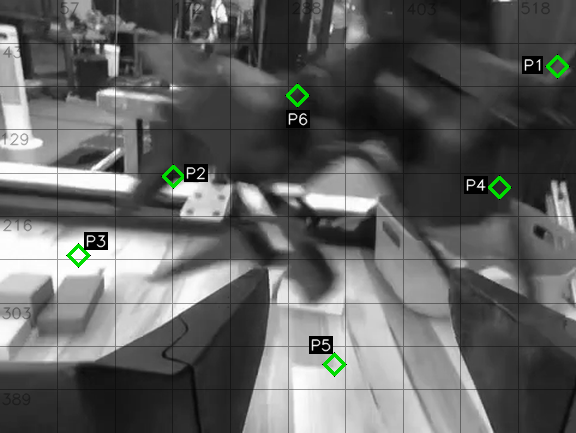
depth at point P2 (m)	0.250
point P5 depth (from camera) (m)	0.296
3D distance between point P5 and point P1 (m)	0.410
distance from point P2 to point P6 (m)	0.095
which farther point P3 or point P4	point P3
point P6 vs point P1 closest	point P6
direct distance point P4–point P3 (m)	0.393
